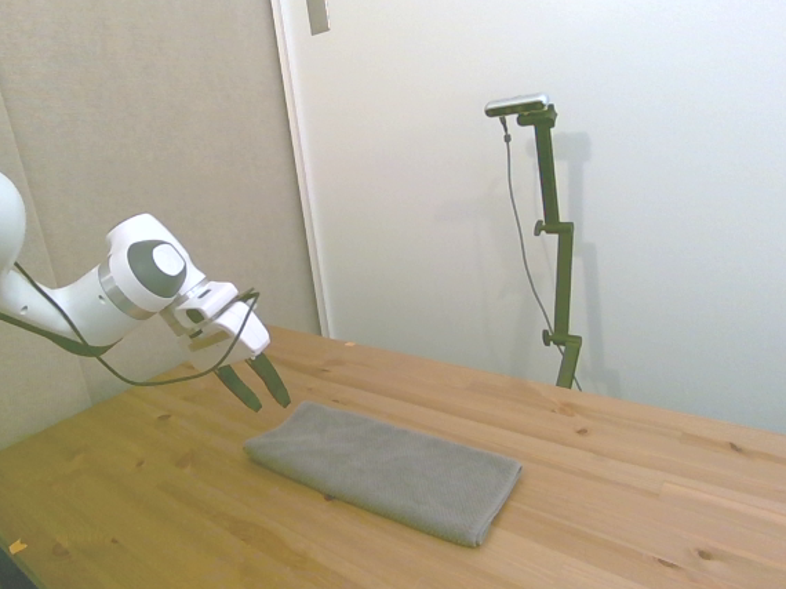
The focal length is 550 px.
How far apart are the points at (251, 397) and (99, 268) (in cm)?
32.3
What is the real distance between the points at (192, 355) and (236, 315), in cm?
17.3
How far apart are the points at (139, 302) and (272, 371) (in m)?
0.222
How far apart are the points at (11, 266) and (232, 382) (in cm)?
39.8
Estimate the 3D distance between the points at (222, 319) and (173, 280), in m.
0.087
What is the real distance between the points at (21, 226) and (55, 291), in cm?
19.5
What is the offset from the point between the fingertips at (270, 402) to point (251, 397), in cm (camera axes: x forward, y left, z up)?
2.6, 3.5, 0.0
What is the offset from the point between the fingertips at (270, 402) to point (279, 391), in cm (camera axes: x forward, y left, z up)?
-4.2, -1.8, 2.7
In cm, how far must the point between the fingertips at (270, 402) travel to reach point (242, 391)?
5.4
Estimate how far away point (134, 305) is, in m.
0.684
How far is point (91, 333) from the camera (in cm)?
69.3
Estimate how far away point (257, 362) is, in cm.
79.0
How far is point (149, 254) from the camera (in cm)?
68.9
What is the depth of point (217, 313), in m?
0.755
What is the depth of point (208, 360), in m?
0.851
